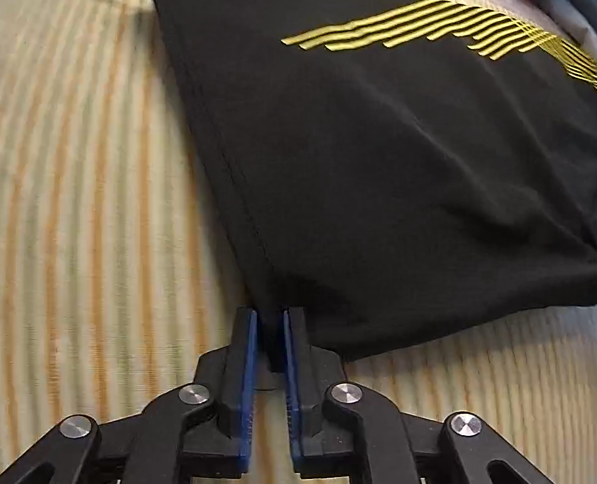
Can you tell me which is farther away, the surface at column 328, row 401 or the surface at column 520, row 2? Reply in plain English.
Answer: The surface at column 520, row 2 is the farther one.
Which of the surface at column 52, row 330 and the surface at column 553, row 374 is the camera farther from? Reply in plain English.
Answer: The surface at column 553, row 374, I'd say.
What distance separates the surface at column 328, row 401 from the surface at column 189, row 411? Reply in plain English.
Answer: approx 0.030 metres
